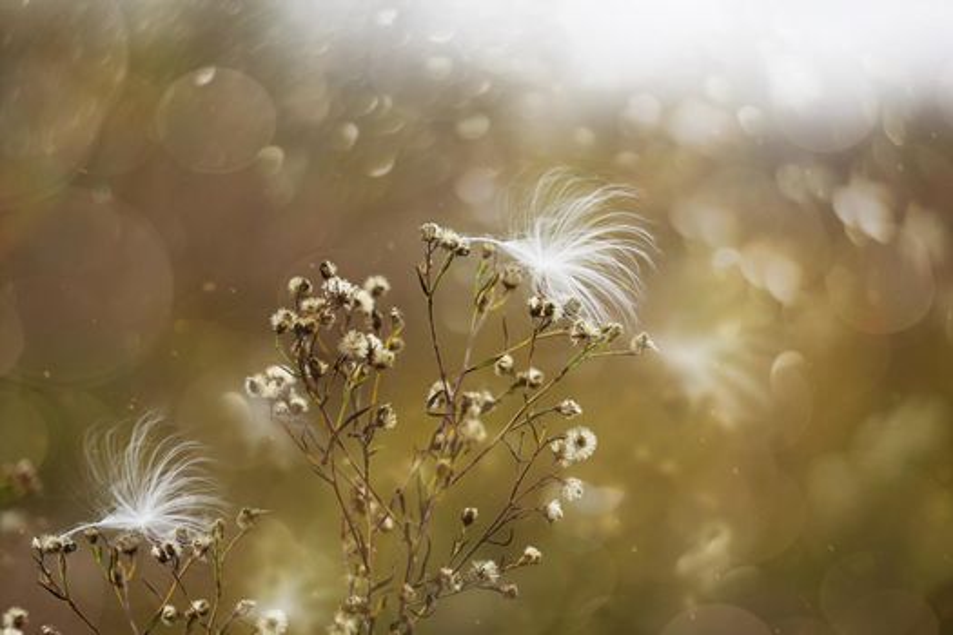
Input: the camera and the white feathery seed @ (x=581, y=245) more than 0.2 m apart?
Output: Yes.
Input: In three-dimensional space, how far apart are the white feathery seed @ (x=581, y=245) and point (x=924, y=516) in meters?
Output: 0.153 m.
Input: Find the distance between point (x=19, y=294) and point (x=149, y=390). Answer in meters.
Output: 0.046 m.
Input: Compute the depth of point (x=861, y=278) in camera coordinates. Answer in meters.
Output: 0.464 m.
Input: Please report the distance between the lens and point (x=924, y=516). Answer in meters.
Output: 0.464 m.
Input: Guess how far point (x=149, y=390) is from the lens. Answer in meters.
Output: 0.439 m.
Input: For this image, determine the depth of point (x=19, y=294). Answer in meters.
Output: 0.440 m.
